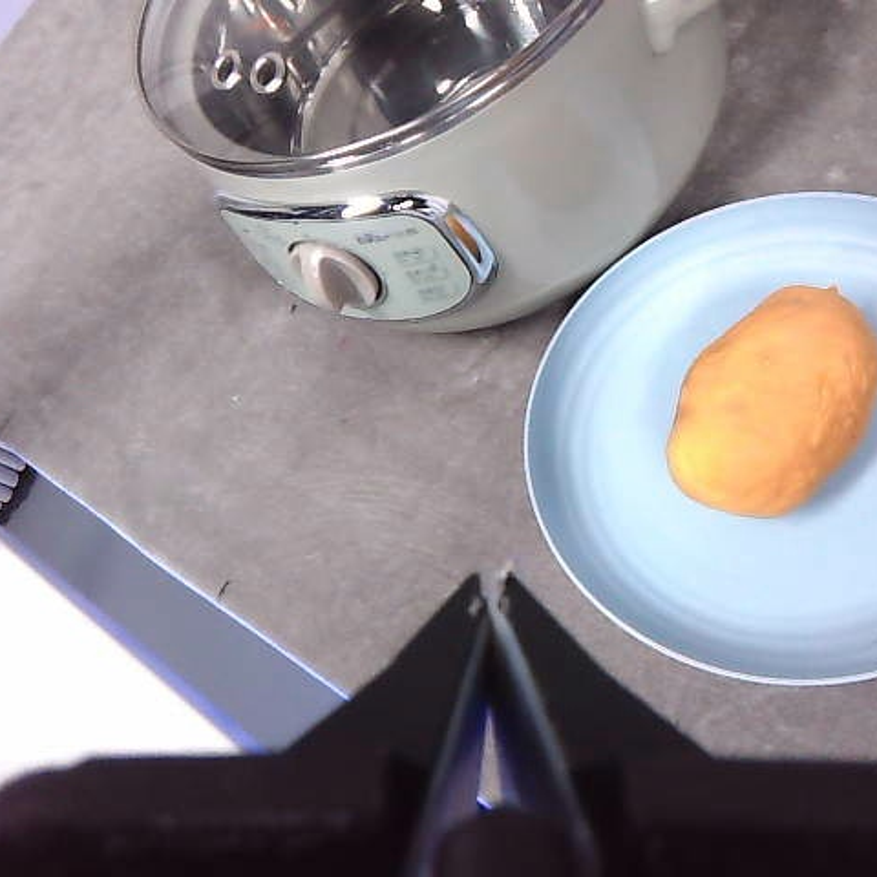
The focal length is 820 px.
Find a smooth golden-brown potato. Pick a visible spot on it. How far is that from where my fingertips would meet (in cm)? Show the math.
Where the fingertips would meet: pixel (490, 595), depth ≈ 13.4 cm
Smooth golden-brown potato: pixel (775, 406), depth ≈ 27.9 cm
Ahead = object depth − fingertip depth = 27.9 − 13.4 = 14.5 cm
Right of the fingertips ≈ 9.6 cm
Down from the fingertips ≈ -3.6 cm
Straight-line distance = √(ahead² + right² + down²) = √(14.5² + 9.6² + (-3.6)²) = 17.8 cm
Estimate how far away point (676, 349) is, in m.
0.360
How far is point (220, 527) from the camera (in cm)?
42.1
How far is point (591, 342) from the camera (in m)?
0.365
